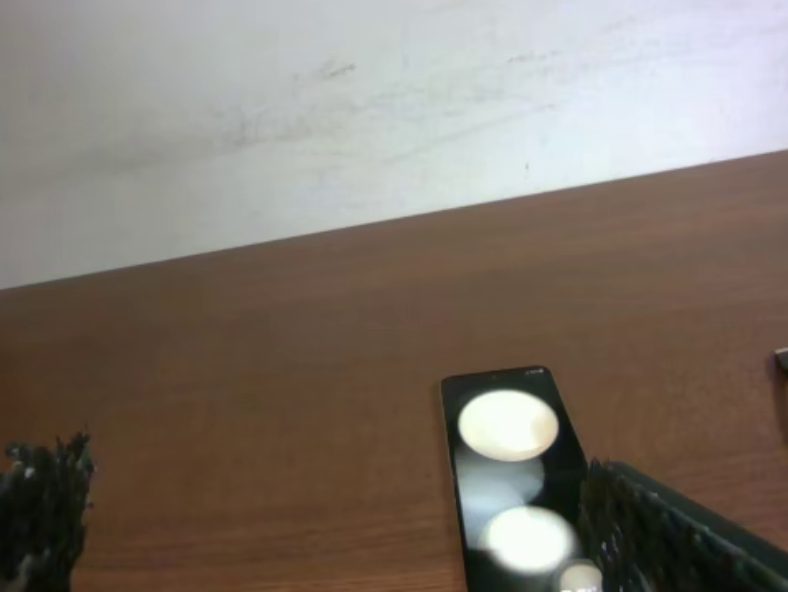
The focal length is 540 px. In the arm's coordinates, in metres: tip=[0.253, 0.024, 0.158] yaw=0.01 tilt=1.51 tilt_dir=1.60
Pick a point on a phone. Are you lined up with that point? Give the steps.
Phone: at (519, 478)
Spot straight below the gripper: below the picture
Offset right in the picture ≈ 0.057 m
Offset up in the picture ≈ 0.136 m
Picture right, in the arm's axes = (cos(yaw), sin(yaw)) = (cos(0.01), sin(0.01)) = (1.000, 0.010)
Picture up, in the arm's axes = (-sin(yaw), cos(yaw)) = (-0.010, 1.000)
Move = offset right * picture right + offset up * picture up = 0.057 * (1.000, 0.010) + 0.136 * (-0.010, 1.000) = (0.056, 0.137) m
Target = tip + move = (0.253, 0.024) + (0.056, 0.137) = (0.309, 0.161) m
Length of the move = sqrt(0.056^2 + 0.137^2) = 0.148 m
Lined up (within 0.02 m)? 0.148 >= 0.02, so no
